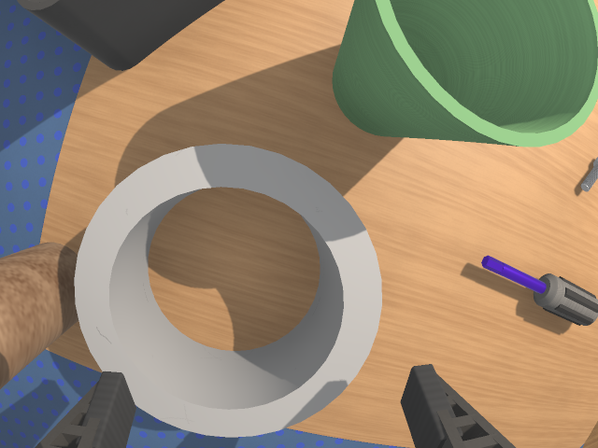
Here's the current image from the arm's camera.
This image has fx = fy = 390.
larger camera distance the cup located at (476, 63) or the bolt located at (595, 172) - the bolt
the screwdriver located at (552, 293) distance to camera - 6.5 inches
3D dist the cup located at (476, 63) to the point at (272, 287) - 4.9 inches
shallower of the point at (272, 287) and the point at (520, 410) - the point at (272, 287)
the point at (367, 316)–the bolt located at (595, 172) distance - 6.4 inches
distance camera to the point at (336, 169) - 6.5 inches
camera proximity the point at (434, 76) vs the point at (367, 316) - the point at (367, 316)
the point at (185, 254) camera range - 6.4 inches
